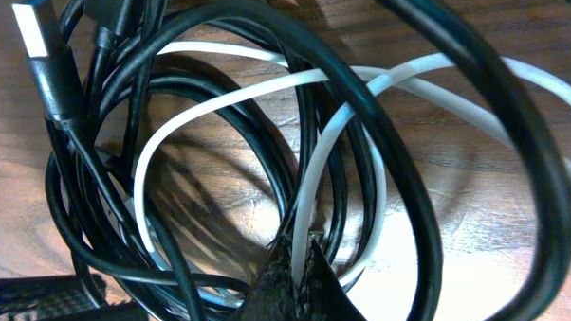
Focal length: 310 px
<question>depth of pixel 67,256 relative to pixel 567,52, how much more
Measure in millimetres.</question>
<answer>Around 109 mm, I think.</answer>
